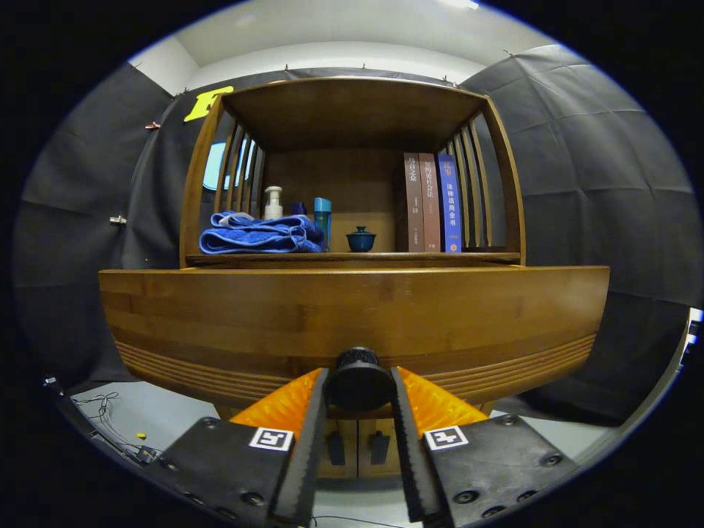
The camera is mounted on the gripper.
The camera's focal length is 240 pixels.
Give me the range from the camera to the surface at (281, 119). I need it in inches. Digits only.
18.0

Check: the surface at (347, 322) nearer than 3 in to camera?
No.

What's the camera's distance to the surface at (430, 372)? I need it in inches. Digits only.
5.6

